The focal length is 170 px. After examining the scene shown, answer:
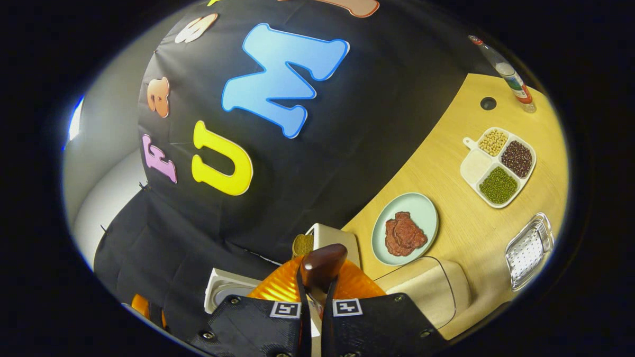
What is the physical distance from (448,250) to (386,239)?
0.591 feet

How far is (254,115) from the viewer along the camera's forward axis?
1.442ft

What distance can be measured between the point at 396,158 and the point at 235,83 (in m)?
0.54

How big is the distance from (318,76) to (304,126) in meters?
0.16

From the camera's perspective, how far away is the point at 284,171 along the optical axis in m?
0.54

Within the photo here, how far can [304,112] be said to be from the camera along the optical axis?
41.7cm

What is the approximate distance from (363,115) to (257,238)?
30.11 inches

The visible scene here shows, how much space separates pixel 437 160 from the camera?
35.9cm

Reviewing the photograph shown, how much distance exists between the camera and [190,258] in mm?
785

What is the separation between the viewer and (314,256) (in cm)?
9.5

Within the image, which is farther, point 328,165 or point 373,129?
point 328,165

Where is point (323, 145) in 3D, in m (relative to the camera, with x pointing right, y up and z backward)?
(0.017, 0.106, -0.473)

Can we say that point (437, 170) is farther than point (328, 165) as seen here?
No

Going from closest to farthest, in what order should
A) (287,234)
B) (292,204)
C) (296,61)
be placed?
1. (296,61)
2. (292,204)
3. (287,234)

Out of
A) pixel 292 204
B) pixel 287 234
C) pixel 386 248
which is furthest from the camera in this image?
pixel 287 234

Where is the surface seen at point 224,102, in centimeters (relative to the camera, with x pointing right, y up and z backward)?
(-28.7, 27.0, -41.8)

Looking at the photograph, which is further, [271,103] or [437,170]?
[271,103]

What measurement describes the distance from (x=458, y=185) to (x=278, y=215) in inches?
24.86

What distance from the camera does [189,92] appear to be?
0.40m

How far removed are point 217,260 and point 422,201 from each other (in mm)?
1066

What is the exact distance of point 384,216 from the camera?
1.470 ft

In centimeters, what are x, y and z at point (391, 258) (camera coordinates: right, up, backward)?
(18.3, -22.3, -34.7)

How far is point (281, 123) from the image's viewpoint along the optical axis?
0.45m
